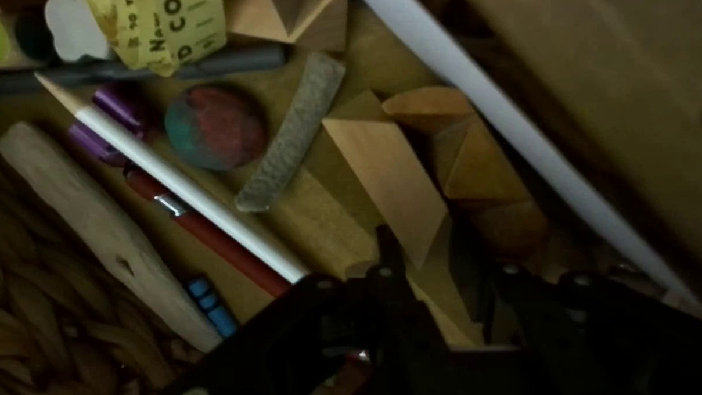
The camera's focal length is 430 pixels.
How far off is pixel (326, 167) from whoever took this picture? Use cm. about 16.9 centimetres
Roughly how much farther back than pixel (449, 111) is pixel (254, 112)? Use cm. about 2.5 centimetres
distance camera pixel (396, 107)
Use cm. about 14.0 centimetres
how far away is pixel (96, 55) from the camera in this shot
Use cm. about 13.7 centimetres
